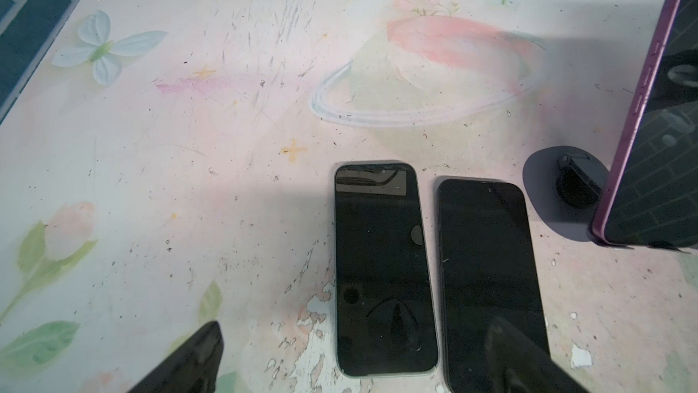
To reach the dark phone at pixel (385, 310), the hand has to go right.
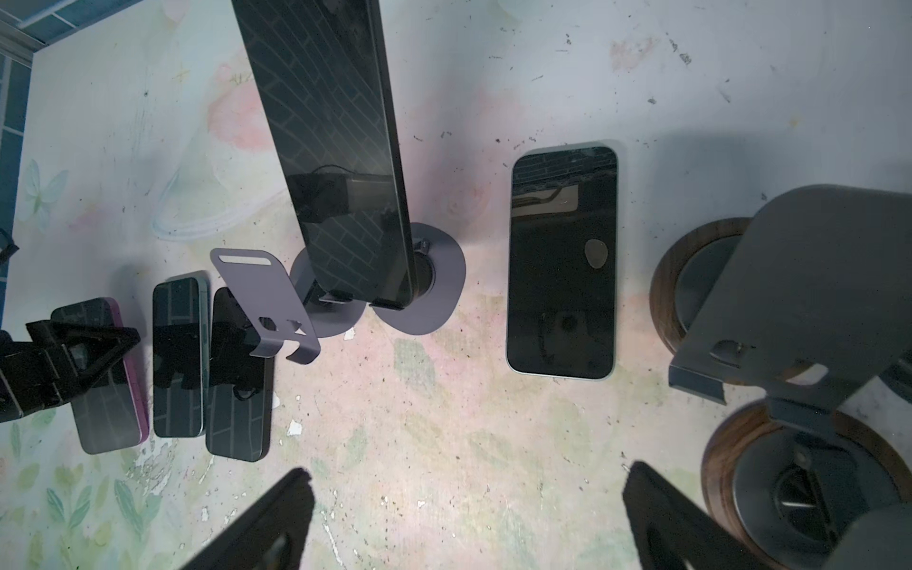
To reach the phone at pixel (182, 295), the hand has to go left.
